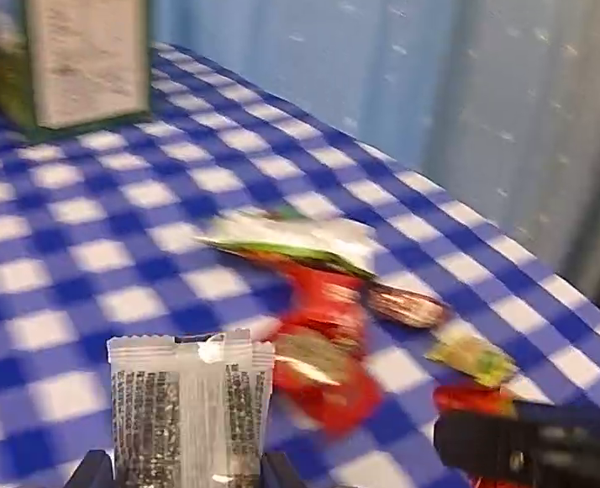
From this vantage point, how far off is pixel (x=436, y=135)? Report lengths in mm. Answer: 1147
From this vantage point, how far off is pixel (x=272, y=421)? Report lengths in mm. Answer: 303
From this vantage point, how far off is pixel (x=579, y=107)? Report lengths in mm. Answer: 1086
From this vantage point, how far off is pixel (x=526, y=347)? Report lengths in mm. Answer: 379
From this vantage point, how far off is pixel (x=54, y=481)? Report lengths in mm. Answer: 251
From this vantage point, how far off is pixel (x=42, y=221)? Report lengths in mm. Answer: 418
